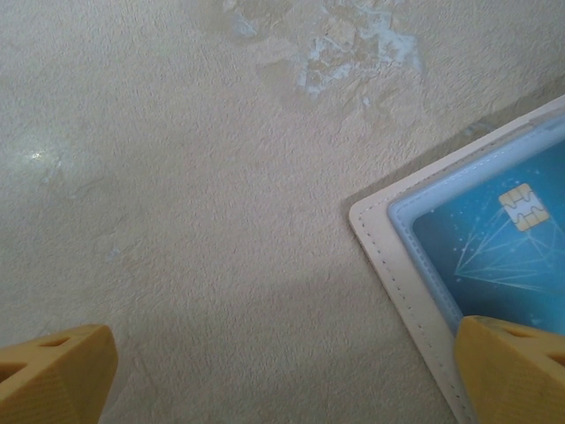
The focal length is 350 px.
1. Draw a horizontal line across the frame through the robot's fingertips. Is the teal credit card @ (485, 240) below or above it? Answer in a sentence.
The teal credit card @ (485, 240) appears above the robot's fingertips in the frame.
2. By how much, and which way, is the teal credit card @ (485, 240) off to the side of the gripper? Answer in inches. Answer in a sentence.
To line the gripper up with the teal credit card @ (485, 240), it needs to move 2.2 in to the right.
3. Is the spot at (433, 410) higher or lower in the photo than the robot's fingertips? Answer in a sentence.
The spot at (433, 410) is lower in the photo.
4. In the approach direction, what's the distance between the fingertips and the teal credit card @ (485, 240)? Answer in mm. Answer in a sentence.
The forward distance from the fingertips along the gripper's axis to the teal credit card @ (485, 240) is 12 mm.
